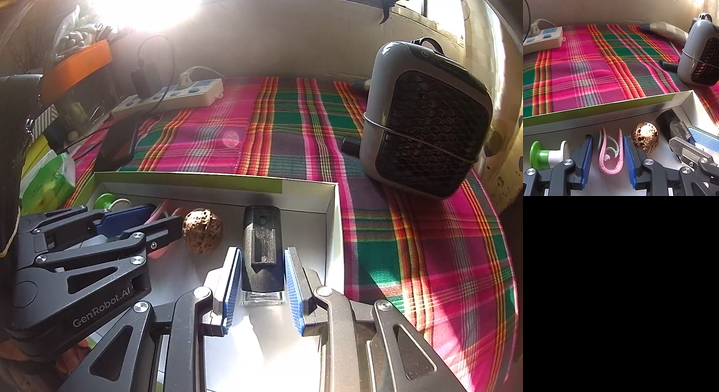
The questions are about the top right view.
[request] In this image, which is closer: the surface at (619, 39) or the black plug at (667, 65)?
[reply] black plug at (667, 65)
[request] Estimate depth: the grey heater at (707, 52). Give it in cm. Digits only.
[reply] 16.3
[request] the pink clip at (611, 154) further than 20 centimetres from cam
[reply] No
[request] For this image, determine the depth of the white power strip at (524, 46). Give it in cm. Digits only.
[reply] 18.9
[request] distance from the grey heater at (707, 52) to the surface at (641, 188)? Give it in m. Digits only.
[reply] 0.213
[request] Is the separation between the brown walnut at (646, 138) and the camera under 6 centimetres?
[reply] No
